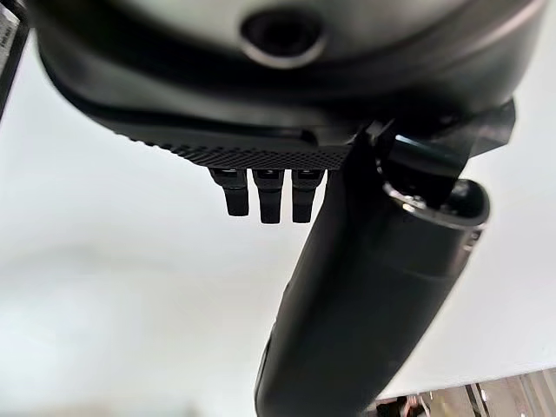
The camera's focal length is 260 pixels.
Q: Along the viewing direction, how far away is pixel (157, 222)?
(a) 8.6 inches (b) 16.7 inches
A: (b)
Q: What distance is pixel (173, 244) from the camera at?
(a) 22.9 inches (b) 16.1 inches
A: (b)
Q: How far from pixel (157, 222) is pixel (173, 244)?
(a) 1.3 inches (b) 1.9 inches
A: (b)
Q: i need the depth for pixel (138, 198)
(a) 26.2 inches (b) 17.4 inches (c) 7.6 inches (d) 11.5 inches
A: (b)
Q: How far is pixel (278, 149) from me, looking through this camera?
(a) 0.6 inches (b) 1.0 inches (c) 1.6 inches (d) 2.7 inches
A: (d)
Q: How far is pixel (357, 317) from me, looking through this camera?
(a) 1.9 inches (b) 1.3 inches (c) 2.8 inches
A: (c)
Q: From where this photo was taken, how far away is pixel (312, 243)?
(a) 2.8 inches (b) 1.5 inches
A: (a)
